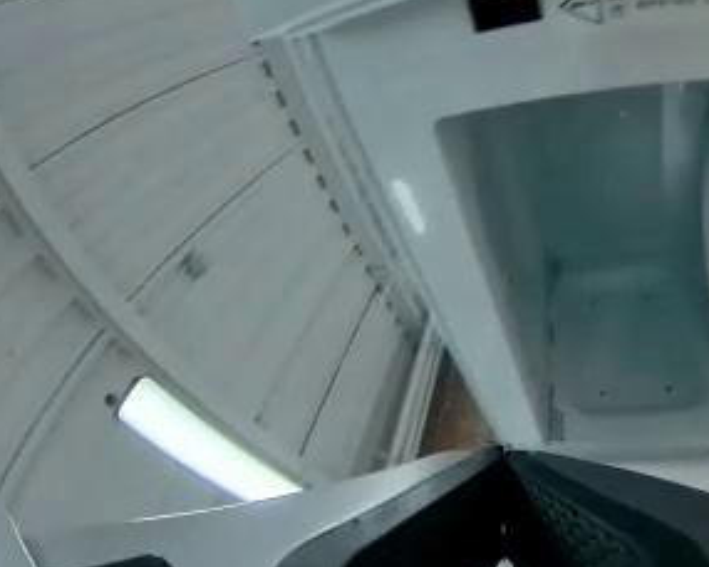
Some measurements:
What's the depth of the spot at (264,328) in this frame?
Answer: 2.57 m.
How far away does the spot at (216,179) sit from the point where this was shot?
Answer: 2.37 m.
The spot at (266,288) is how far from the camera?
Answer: 2.62 m.
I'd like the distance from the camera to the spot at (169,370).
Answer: 1.83 m.
